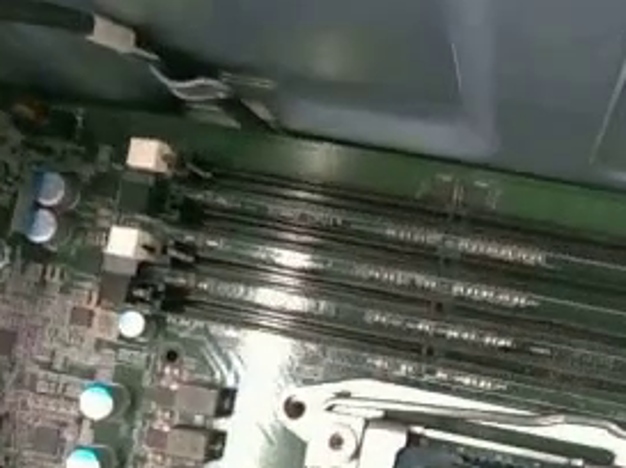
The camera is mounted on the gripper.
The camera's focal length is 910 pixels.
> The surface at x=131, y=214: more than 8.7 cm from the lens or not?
yes
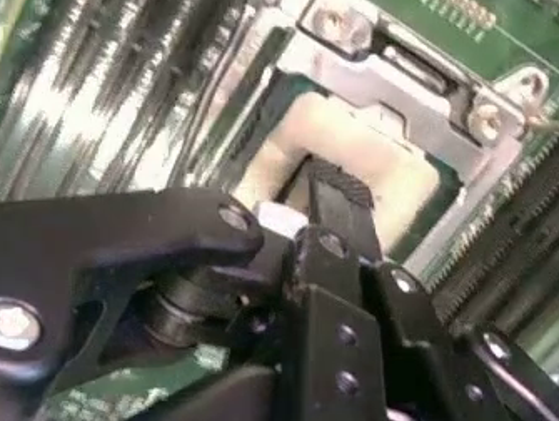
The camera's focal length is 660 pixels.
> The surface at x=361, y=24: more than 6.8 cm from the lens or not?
yes
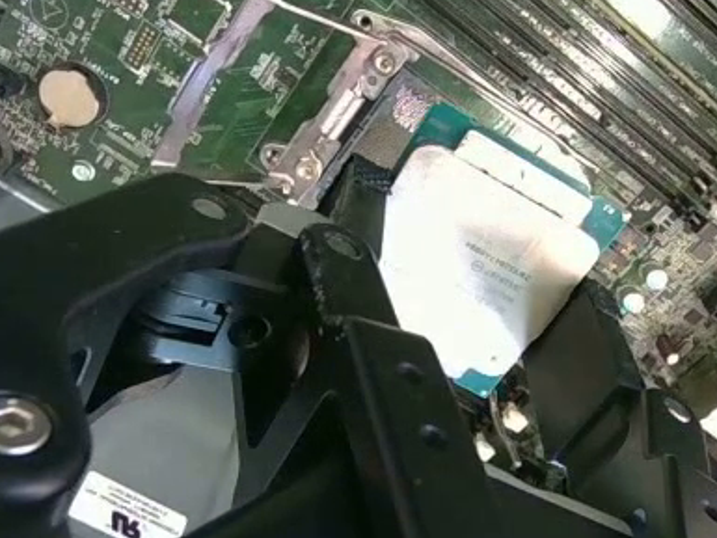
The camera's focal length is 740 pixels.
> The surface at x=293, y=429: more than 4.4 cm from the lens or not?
yes
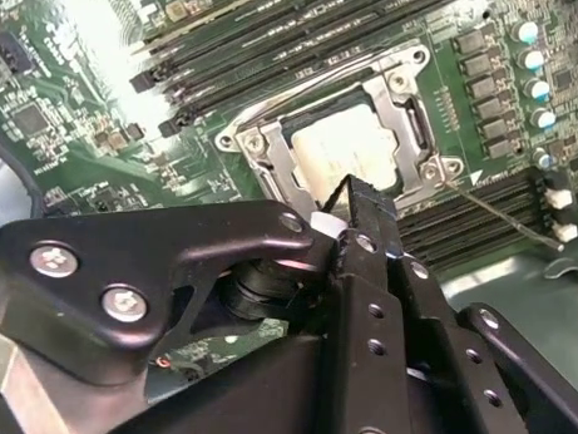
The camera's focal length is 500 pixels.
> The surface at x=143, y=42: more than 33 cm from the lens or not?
no
